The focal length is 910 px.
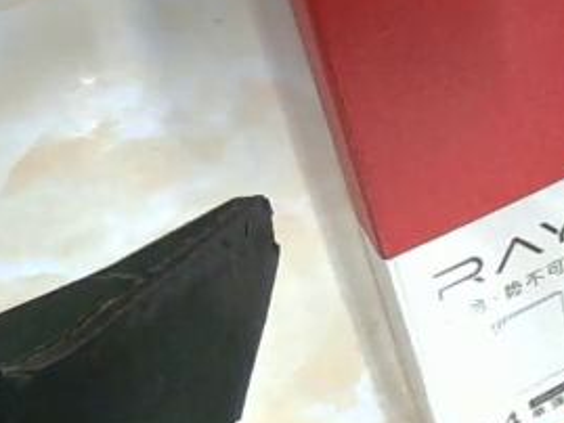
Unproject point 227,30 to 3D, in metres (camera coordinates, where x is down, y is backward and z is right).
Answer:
(-0.036, -0.187, -0.010)

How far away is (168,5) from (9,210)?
5.2cm

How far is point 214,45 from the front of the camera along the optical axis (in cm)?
18.8

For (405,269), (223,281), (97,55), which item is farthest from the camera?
(405,269)

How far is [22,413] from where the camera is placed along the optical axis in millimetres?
90

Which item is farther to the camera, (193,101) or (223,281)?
(193,101)

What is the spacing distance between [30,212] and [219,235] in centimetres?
7.4

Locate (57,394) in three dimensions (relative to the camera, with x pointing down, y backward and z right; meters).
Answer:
(0.017, -0.095, -0.020)

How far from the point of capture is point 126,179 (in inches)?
7.84

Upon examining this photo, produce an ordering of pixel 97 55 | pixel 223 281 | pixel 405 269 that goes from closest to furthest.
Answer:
pixel 223 281 < pixel 97 55 < pixel 405 269

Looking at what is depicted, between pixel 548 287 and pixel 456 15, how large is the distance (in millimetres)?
81

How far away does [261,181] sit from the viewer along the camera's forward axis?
8.17 inches

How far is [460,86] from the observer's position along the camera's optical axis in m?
0.183

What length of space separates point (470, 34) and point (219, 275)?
7.5 centimetres

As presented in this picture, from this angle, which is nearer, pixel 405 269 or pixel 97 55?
pixel 97 55

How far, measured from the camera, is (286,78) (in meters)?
0.196

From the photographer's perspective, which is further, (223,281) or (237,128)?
(237,128)

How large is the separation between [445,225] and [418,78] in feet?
0.124

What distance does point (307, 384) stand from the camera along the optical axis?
0.244 m

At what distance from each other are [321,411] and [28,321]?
15.4 centimetres

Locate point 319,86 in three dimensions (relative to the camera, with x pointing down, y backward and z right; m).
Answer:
(-0.025, -0.185, 0.008)

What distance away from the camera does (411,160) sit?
7.45 inches

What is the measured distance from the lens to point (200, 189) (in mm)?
205
